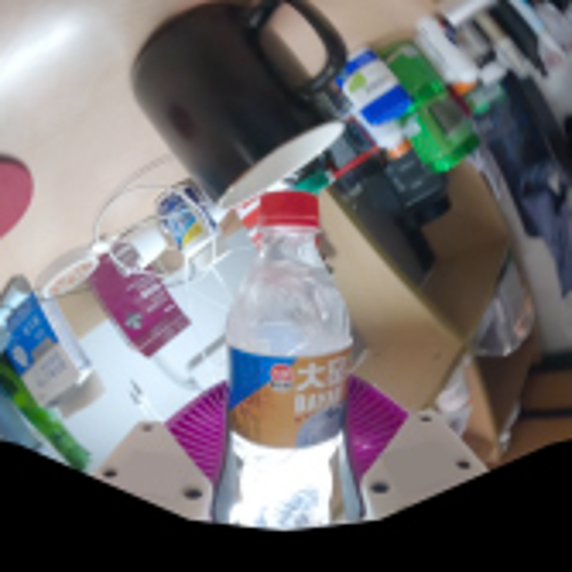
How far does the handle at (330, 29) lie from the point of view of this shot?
9.6 cm.
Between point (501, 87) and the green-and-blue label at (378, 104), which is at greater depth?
Point (501, 87).
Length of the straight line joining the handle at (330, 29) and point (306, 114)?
4.6 cm.
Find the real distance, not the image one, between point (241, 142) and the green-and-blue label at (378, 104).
24.4 cm.
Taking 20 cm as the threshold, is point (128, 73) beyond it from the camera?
No.
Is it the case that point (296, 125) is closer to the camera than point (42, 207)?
Yes.
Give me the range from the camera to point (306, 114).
11.7 cm.
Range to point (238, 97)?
11.4 cm.
